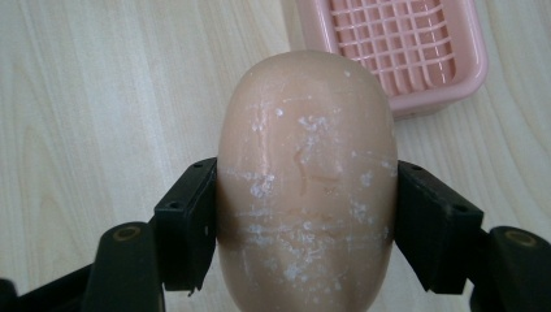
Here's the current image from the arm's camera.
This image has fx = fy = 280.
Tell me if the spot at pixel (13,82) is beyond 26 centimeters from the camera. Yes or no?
No
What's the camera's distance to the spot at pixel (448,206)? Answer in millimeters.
About 66 millimeters
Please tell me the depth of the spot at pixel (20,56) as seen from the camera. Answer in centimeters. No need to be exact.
About 18 centimeters
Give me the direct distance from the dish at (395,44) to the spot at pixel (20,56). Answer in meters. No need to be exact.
About 0.23 meters
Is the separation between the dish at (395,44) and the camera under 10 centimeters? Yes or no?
No
